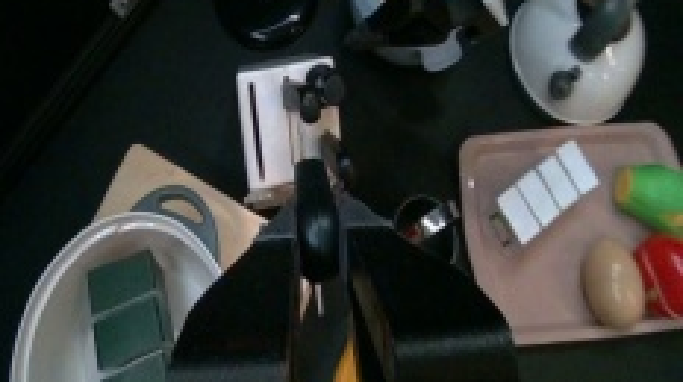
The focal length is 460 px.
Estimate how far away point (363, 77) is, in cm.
44.8
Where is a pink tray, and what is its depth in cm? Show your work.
Location: (537, 286)
Opposite edges: (467, 240), (646, 229)
Apparent size = √((646 − 467)² + (240 − 229)²) = 179 px
True size ≈ 15.7 cm
Depth = focal length × true size ÷ apparent size = 460 × 15.7 ÷ 179 = 40.3 cm
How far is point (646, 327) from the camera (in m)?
0.369
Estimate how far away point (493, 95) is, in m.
0.441
